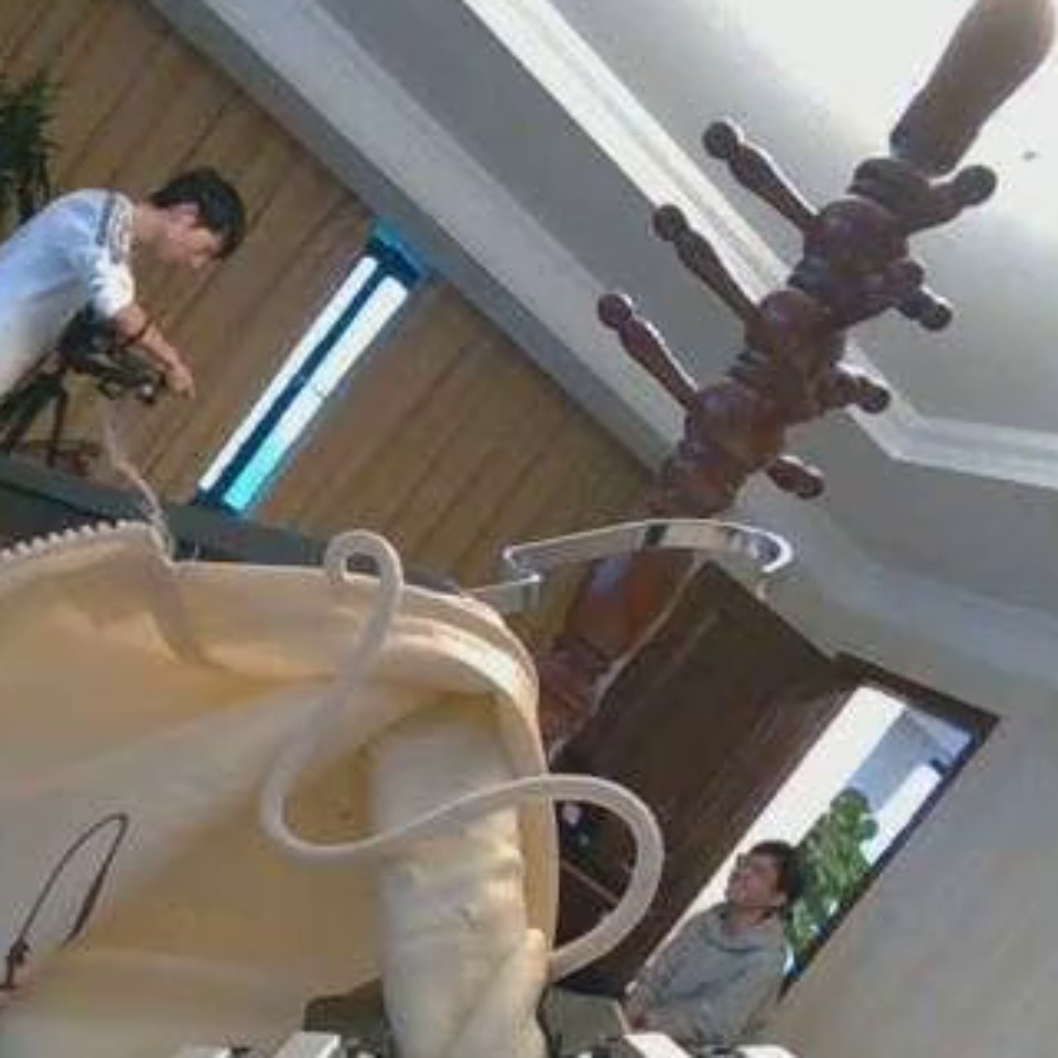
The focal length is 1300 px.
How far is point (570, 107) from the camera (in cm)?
351.7
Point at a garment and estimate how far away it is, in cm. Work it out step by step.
Location: (712, 983)
Edges: (661, 947), (771, 1002)
Apparent size = √((771 - 661)² + (1002 - 947)²) = 123 px
Actual size ≈ 36.8 cm
Depth = focal length · actual size / apparent size = 1300 · 36.8 / 123 = 388.9 cm
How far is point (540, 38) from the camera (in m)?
3.425
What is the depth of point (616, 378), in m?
4.765
